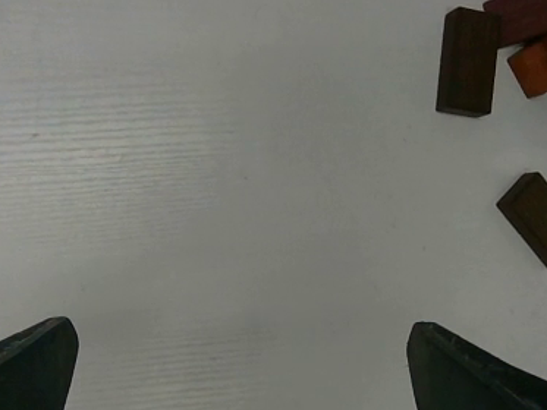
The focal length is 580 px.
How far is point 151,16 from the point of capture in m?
0.314

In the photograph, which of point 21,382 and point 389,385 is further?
point 389,385

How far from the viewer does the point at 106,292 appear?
11.87 inches

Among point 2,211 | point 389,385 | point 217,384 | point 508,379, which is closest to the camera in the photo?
point 508,379

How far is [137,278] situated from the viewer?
12.05 inches

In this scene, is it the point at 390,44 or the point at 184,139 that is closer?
the point at 184,139

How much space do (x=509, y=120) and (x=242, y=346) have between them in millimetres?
219

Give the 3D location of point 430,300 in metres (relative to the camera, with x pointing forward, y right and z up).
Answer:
(0.352, 0.097, -0.060)

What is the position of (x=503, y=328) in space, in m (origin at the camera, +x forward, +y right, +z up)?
(0.366, 0.149, -0.080)

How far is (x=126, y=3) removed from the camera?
311 mm

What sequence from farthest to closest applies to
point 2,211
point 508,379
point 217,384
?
point 217,384 → point 2,211 → point 508,379

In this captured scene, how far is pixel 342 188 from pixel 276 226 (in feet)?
0.150

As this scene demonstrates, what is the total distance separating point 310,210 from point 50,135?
146 mm

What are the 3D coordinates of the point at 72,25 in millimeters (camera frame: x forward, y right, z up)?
(303, -104, 92)

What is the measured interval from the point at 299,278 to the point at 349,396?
79 millimetres

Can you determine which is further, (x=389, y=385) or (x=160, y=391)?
(x=389, y=385)

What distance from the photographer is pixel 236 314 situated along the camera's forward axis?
1.049 feet

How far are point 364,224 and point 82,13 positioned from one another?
0.630 ft

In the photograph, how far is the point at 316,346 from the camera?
332 mm

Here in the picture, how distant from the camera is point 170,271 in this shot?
0.311m

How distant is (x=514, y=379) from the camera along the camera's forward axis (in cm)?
9.8

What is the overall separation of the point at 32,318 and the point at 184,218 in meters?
0.095

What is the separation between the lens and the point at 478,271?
1.188 ft
